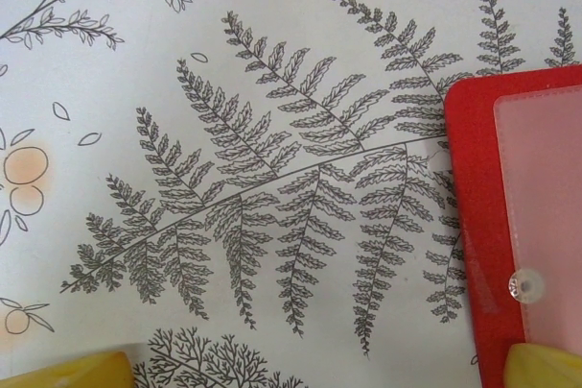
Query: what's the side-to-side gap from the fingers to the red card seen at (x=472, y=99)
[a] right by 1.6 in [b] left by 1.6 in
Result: [a]
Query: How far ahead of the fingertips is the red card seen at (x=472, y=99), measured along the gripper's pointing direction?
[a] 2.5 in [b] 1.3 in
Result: [b]
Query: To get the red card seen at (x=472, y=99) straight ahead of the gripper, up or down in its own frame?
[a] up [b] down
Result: [a]
